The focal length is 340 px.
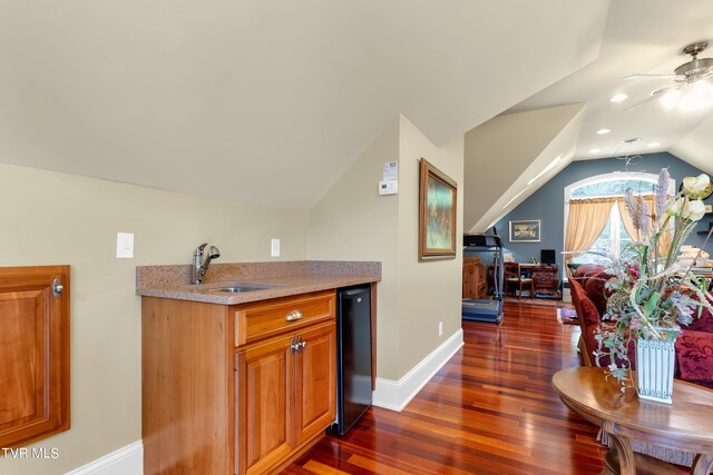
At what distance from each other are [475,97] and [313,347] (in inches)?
82.0

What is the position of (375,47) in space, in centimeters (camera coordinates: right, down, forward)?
(10, -96, 172)

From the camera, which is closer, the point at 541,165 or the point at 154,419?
the point at 154,419

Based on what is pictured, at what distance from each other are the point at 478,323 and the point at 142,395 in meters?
4.41

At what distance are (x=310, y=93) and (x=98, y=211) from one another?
1134 millimetres

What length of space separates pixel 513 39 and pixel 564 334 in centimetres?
376

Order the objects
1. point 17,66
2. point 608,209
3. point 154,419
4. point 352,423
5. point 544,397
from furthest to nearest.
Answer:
point 608,209, point 544,397, point 352,423, point 154,419, point 17,66

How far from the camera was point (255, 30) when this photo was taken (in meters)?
1.36

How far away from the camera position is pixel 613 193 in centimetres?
739

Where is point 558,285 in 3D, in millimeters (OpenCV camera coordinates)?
(4247, 1006, 7160)

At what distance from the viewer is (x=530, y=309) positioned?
6.03 m

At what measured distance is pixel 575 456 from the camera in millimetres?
1793

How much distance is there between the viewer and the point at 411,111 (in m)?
2.36

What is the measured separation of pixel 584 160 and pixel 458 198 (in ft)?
18.8

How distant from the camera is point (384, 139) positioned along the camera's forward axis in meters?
2.35

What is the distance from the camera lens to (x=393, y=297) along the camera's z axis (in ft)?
7.65

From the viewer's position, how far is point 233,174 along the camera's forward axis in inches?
75.6

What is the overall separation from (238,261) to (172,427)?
920 mm

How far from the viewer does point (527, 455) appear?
1.80 m

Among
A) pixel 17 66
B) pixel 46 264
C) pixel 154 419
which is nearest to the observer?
pixel 17 66

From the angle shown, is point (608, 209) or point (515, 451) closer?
point (515, 451)

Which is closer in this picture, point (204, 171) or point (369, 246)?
point (204, 171)

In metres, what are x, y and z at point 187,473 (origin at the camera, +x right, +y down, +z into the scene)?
(-0.71, 1.00, 1.44)
